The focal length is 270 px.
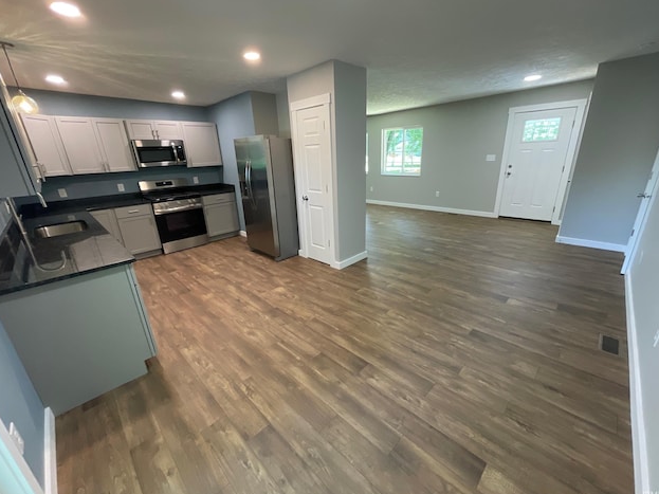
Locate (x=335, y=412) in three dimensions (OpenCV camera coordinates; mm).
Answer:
(40, 1013, 1642)

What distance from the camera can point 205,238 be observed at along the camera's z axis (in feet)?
16.2

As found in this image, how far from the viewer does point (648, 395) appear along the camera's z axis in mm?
1416

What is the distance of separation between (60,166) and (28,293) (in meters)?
3.49

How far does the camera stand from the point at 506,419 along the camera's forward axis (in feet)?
5.10

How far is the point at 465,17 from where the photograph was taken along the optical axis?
6.81ft

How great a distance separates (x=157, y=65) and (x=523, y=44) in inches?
148

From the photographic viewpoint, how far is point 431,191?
675 centimetres

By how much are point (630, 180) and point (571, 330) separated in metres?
2.80

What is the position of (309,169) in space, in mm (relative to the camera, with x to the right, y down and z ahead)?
(-269, -1047, 3636)

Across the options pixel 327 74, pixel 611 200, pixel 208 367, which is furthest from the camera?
pixel 611 200

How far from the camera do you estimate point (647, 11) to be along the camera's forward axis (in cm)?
205

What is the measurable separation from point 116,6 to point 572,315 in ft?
14.2

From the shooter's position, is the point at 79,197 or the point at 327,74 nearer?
the point at 327,74

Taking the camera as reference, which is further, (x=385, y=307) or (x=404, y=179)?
(x=404, y=179)

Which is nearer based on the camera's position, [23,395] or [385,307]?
[23,395]

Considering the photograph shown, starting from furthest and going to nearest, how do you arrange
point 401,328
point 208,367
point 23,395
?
point 401,328
point 208,367
point 23,395

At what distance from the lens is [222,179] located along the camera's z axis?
5521 millimetres

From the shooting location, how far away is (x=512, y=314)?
253cm

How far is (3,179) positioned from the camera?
181 centimetres

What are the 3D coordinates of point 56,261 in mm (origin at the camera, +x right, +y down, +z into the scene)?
(-1750, 95, 1724)

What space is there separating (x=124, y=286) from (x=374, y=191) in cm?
702

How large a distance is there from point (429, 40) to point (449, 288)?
2486 millimetres
